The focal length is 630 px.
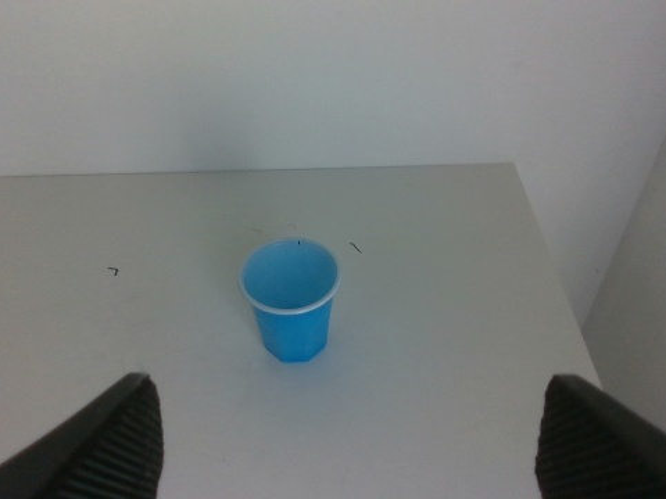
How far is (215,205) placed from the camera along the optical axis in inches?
23.52

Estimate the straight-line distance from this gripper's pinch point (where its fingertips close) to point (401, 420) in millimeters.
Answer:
336

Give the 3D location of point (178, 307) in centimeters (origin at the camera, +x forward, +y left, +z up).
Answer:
(51.2, 12.7, -4.7)

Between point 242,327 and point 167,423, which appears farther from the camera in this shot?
point 242,327

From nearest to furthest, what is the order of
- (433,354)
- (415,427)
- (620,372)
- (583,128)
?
(415,427) < (433,354) < (583,128) < (620,372)

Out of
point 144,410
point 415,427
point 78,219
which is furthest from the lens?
point 78,219

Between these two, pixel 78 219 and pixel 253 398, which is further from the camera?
pixel 78 219

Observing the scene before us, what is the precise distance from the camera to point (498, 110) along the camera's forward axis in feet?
1.986

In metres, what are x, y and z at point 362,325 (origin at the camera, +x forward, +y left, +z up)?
(0.500, -0.024, -0.060)

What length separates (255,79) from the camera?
0.564 meters

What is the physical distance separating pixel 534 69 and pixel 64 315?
461 millimetres

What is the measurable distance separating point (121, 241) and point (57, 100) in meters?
0.141

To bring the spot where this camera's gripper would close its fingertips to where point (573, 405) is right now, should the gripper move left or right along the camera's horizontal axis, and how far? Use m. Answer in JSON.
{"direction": "right", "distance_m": 0.035}

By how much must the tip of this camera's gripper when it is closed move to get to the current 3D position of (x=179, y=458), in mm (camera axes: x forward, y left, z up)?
(304, 108, -109)

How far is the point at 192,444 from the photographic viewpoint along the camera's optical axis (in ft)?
1.408

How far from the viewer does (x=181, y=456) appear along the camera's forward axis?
1.389ft

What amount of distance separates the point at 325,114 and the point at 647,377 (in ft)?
1.477

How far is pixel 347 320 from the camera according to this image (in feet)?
1.646

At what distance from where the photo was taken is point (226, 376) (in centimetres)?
46.6

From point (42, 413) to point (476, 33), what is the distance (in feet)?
1.510

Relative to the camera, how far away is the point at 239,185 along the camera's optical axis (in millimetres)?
619

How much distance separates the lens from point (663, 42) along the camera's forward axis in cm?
56.7

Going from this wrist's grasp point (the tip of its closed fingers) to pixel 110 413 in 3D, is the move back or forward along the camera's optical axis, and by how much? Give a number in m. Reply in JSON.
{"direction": "back", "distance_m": 0.023}

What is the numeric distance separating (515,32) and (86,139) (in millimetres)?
405

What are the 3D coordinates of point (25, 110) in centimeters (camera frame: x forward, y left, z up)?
(57.2, 28.1, 12.8)

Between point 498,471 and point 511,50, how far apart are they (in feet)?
1.173
